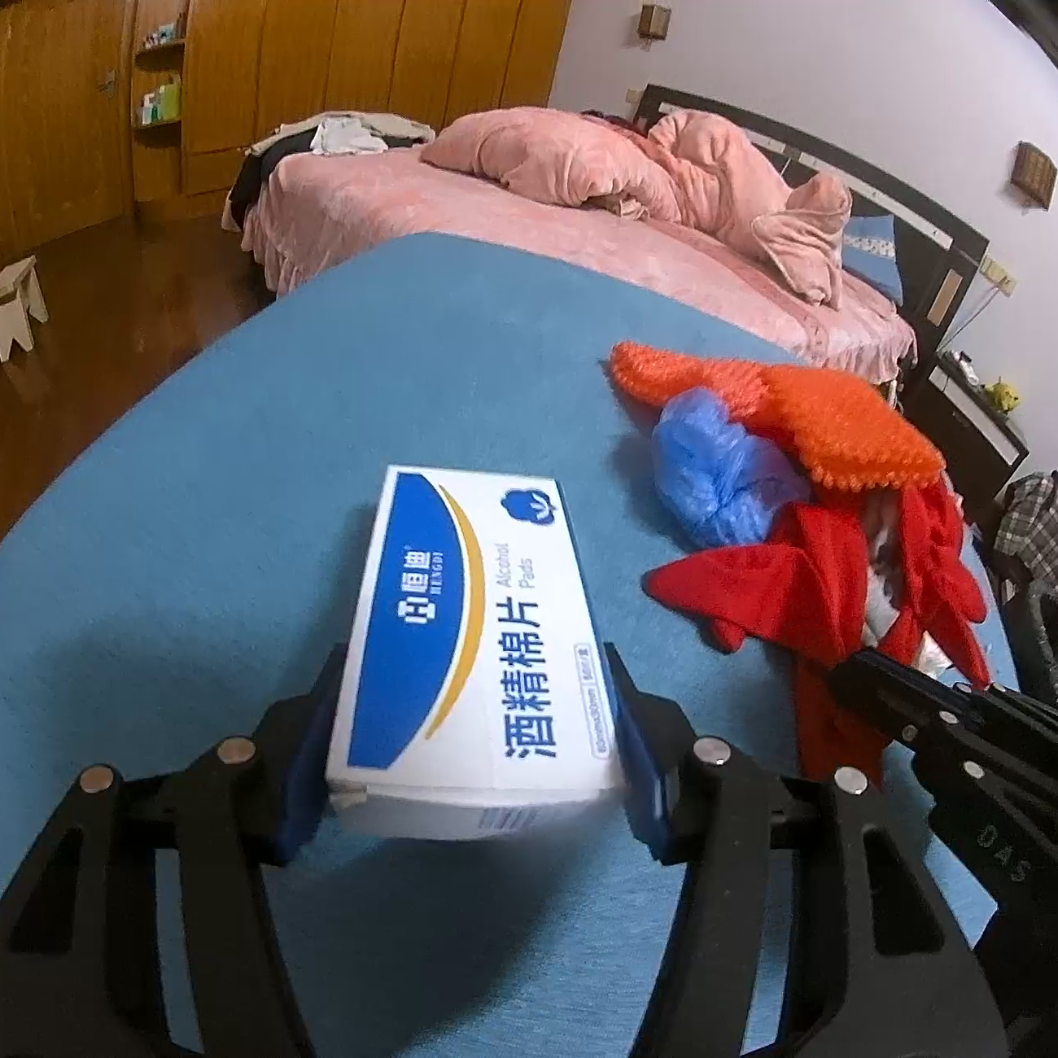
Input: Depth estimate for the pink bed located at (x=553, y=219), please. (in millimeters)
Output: 711 mm.
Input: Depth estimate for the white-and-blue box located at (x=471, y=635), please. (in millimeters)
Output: 106 mm.
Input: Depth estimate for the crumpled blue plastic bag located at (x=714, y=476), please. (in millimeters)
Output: 183 mm.
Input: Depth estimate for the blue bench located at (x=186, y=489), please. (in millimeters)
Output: 176 mm.
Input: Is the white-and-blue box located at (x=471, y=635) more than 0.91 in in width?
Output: Yep.
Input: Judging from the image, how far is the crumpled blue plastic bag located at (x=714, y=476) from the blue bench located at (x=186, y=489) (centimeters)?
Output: roughly 21.1 cm
